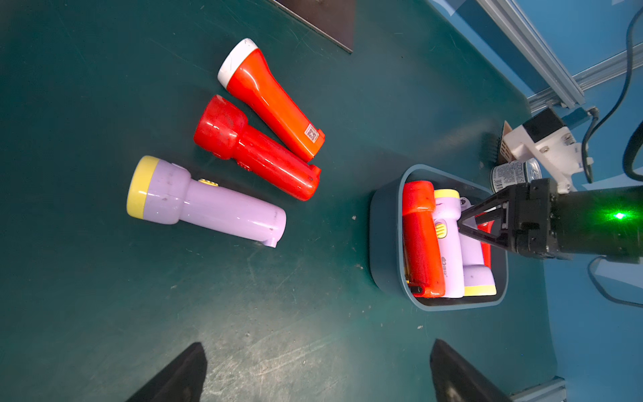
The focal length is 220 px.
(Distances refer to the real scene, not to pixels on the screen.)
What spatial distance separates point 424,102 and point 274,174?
0.326 meters

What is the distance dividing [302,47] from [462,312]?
0.457 meters

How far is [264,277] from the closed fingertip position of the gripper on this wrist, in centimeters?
14.5

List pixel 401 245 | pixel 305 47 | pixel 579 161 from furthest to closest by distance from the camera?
pixel 579 161, pixel 305 47, pixel 401 245

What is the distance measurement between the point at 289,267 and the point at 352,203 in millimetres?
113

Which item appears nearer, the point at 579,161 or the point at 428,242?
the point at 428,242

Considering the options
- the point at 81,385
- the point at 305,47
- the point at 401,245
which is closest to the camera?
the point at 81,385

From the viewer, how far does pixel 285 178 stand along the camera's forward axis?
222 millimetres

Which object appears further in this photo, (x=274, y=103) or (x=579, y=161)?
(x=579, y=161)

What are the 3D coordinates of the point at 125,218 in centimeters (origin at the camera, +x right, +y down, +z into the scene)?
(-15.6, 0.5, 18.2)

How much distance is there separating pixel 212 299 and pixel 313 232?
120 millimetres

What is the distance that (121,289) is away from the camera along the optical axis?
0.176 metres

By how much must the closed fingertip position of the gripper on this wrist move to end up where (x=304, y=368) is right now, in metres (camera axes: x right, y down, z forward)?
(-0.014, 0.106, 0.145)

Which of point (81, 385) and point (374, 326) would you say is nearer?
point (81, 385)

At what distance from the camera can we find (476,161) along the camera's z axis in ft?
1.522

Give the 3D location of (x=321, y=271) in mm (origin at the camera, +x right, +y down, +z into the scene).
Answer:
(4, 65, 262)

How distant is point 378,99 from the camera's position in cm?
34.0

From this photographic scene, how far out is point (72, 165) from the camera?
0.170 meters

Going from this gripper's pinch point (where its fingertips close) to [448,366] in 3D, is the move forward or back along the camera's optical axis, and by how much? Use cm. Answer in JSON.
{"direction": "back", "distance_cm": 1.8}

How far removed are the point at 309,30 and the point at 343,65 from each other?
2.32 inches

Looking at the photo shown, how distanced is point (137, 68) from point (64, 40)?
4.6 cm

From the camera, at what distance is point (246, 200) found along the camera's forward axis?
0.644 feet

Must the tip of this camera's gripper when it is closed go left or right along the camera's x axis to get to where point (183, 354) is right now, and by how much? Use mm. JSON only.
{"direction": "left", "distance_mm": 52}

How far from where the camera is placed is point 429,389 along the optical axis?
1.077 ft

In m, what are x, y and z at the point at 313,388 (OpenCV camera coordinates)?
(-0.004, 0.178, 0.243)

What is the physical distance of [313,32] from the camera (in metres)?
0.294

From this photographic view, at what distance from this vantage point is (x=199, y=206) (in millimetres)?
179
